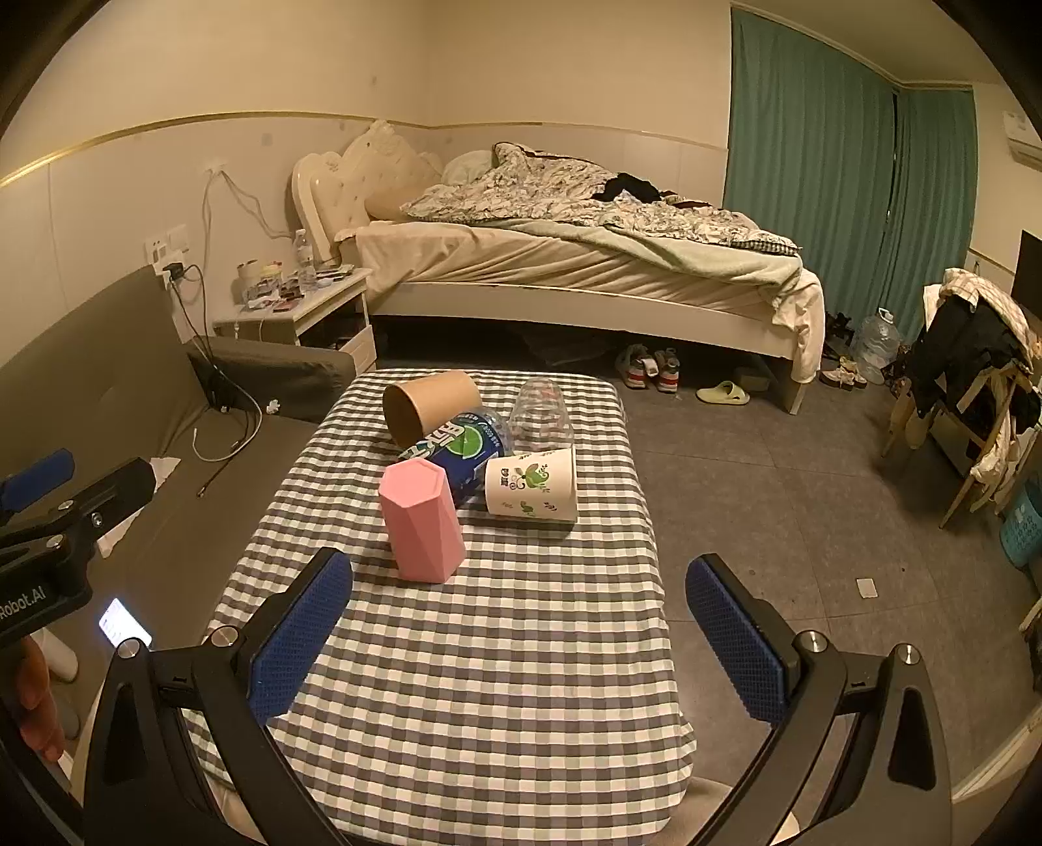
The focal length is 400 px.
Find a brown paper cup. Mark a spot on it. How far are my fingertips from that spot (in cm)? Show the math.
Where the fingertips would meet: at (523, 547), depth ≈ 12.9 cm
Brown paper cup: at (430, 403), depth ≈ 40.7 cm
Ahead = object depth - fingertip depth = 40.7 - 12.9 = 27.8 cm
Right of the fingertips ≈ -9.3 cm
Down from the fingertips ≈ -7.2 cm
Total distance = √(ahead² + right² + down²) = √(27.8² + (-9.3)² + (-7.2)²) = 30.2 cm
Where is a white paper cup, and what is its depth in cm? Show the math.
Pixel: (533, 484)
Edges: (484, 489), (575, 483)
Size in the image = √((575 - 484)² + (489 - 483)²) = 91 px
Actual size ≈ 8.0 cm
Depth = focal length × actual size / size in the image = 400 × 8.0 / 91 = 35.2 cm
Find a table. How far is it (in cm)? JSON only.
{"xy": [521, 651], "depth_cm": 27.4}
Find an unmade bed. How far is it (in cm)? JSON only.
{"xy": [587, 259], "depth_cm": 128.0}
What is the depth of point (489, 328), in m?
1.886
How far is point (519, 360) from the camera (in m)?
1.713
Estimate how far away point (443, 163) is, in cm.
231.0
